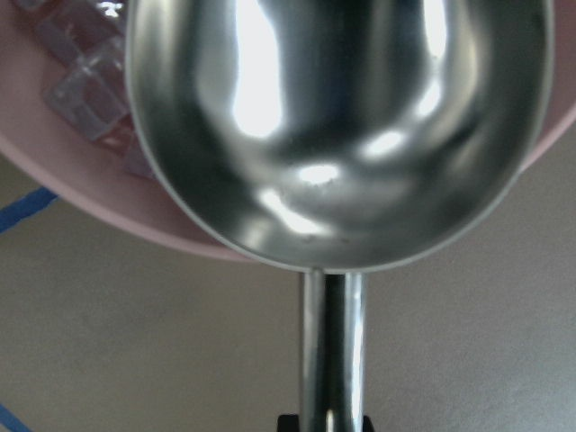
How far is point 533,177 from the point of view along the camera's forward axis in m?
0.235

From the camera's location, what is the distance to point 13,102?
0.116 m

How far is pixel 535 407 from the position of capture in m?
0.297

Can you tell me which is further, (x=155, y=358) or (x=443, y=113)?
(x=155, y=358)

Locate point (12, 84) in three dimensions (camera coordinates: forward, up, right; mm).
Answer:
(119, 37, -79)

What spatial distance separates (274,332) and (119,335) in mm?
89

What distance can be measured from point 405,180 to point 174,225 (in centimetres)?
6.7

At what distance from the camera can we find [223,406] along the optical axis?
263 millimetres

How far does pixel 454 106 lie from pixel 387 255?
0.045 m

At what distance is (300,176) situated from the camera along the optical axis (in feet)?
0.387

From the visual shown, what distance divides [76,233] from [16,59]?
0.365ft

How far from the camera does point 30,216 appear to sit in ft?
0.684

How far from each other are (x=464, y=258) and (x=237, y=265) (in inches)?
5.28

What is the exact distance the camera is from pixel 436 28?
4.41 inches

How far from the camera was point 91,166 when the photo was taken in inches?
4.92

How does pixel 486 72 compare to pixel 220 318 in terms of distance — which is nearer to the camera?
pixel 486 72

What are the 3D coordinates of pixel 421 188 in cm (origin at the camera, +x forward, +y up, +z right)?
(11.4, 0.7, 3.6)

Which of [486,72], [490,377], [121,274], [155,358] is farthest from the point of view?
[490,377]

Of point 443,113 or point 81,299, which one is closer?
point 443,113

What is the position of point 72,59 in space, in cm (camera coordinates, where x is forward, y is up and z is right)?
(13.0, 4.8, -6.8)

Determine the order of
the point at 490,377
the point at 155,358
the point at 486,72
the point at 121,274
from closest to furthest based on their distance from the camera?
the point at 486,72, the point at 121,274, the point at 155,358, the point at 490,377

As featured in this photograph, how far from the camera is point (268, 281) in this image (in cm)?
23.7

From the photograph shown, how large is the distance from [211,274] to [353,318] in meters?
0.134
